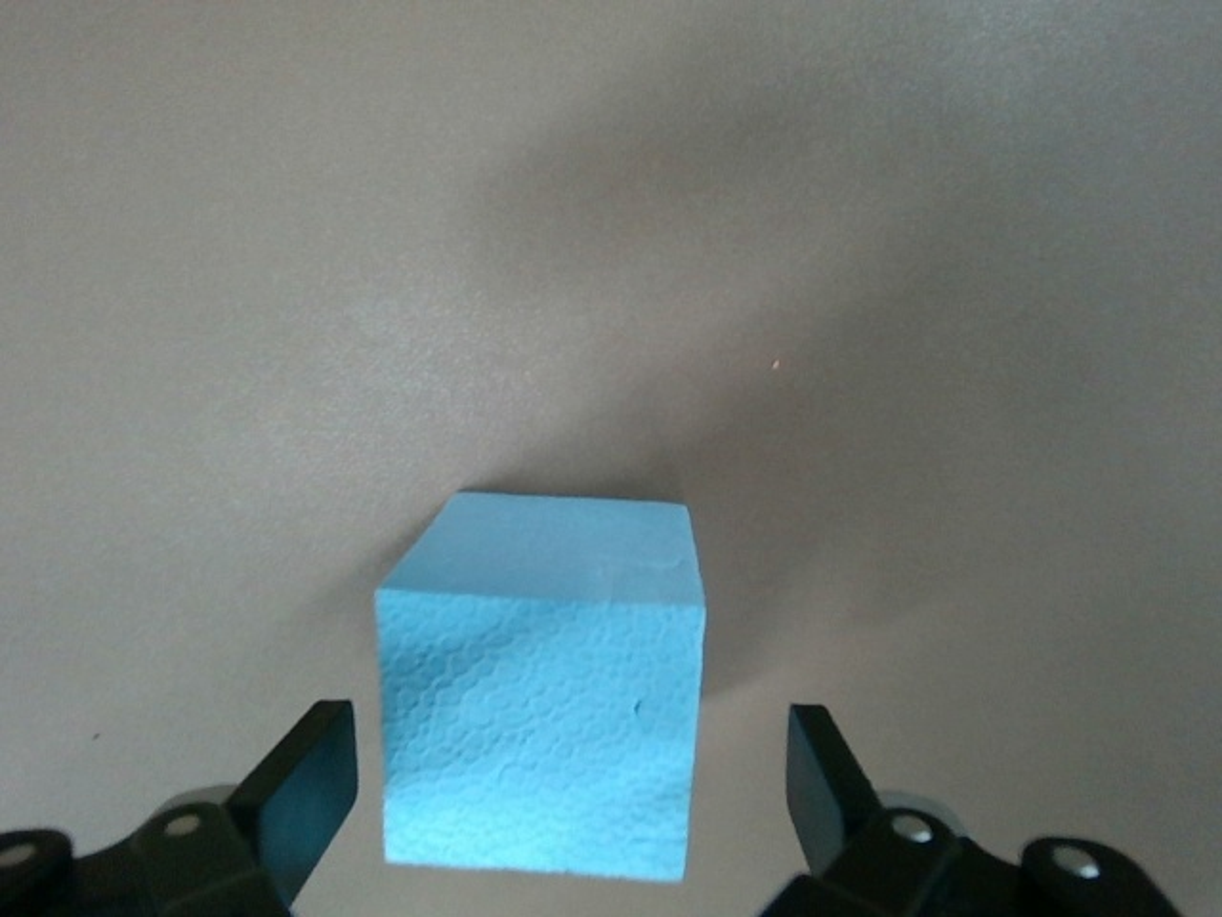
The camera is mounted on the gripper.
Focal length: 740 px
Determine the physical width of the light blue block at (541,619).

5.7 cm

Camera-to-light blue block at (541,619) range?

13.1 cm

